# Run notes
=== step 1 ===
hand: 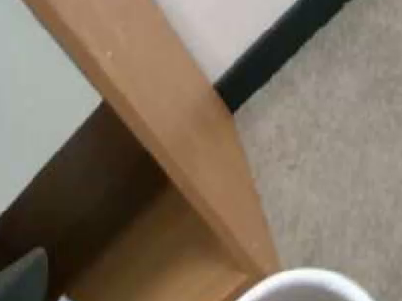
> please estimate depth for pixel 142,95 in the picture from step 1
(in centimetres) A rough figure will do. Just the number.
44
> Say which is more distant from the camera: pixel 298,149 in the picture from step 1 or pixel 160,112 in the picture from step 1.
pixel 298,149 in the picture from step 1
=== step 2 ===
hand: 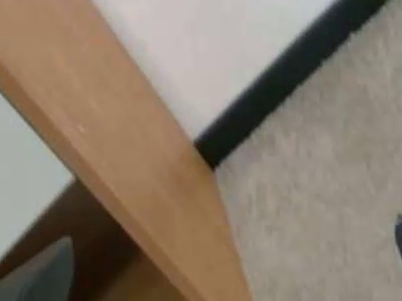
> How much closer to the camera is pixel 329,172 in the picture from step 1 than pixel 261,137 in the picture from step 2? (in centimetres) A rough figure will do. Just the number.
16
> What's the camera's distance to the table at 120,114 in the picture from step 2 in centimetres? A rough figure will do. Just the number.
52
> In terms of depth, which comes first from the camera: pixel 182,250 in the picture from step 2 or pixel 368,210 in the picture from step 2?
pixel 182,250 in the picture from step 2
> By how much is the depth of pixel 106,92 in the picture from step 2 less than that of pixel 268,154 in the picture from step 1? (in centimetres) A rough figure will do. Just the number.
18
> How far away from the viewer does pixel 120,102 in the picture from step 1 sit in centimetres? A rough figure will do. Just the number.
40
